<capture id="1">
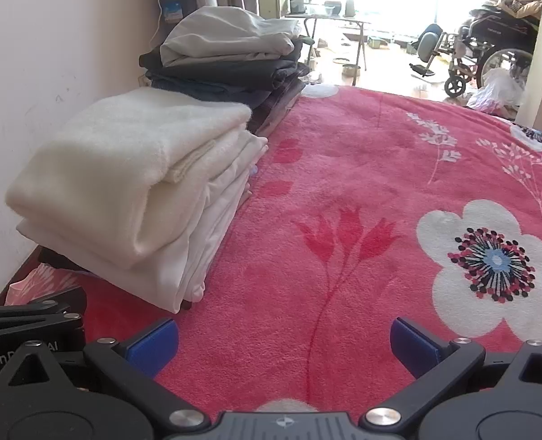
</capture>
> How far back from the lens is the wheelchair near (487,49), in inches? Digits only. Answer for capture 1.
61.1
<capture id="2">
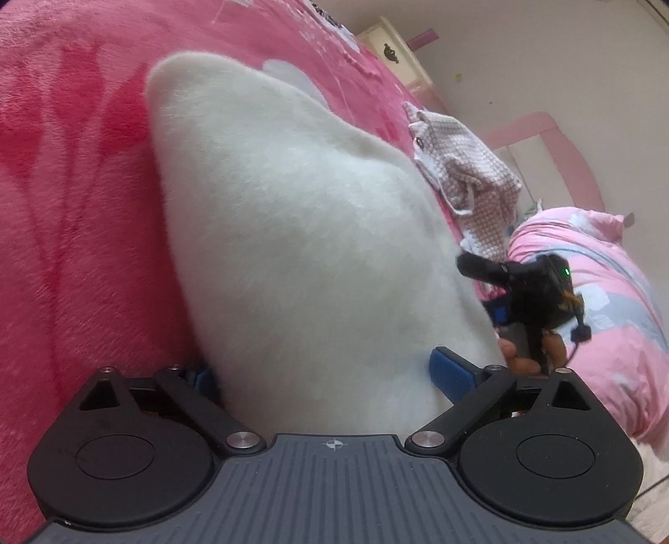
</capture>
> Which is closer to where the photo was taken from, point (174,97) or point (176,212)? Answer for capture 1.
point (176,212)
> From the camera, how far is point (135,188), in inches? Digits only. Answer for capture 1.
10.8
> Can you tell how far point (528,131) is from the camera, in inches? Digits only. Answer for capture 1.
24.1
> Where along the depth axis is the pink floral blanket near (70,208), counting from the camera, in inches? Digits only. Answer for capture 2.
3.6
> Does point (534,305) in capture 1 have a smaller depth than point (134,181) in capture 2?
no
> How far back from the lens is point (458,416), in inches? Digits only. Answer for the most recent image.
2.8
